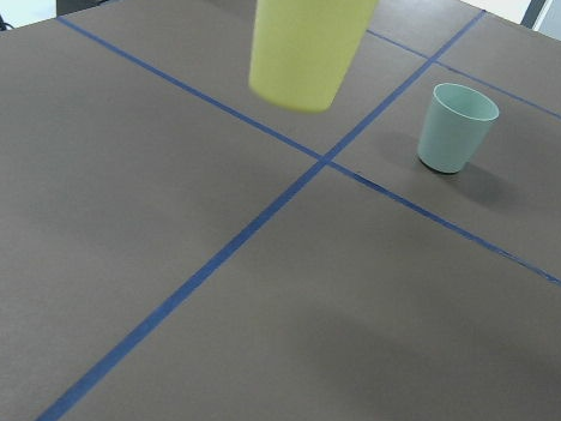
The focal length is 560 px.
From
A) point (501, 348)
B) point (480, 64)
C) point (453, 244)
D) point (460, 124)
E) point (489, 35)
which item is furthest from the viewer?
point (489, 35)

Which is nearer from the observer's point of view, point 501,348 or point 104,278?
point 104,278

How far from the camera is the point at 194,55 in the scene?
72.2 cm

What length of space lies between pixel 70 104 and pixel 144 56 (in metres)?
0.141

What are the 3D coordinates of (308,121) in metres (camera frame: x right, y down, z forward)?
(0.034, -0.106, 0.661)

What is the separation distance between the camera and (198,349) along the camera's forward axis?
0.400m

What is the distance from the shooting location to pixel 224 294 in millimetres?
442

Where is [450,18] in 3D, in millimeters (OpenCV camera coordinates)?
(335, -379, 1067)

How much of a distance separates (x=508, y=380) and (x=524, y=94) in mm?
582

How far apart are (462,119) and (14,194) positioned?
435 mm

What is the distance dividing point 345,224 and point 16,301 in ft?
0.930

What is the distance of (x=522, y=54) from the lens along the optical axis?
1.007 metres

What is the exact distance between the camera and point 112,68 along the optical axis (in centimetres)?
65.6

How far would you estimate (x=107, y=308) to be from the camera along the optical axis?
1.345ft

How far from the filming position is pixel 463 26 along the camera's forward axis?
1046 mm

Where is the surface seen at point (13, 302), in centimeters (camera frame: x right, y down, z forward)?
(-18.3, 6.3, 39.8)

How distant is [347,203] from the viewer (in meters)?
0.560

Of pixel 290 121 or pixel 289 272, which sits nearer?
pixel 289 272

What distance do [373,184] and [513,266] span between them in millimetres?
164

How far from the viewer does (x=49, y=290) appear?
411 mm

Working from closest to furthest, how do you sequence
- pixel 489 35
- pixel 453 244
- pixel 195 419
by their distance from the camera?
pixel 195 419 → pixel 453 244 → pixel 489 35

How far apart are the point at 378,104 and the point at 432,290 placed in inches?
12.71

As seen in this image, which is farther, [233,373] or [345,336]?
[345,336]
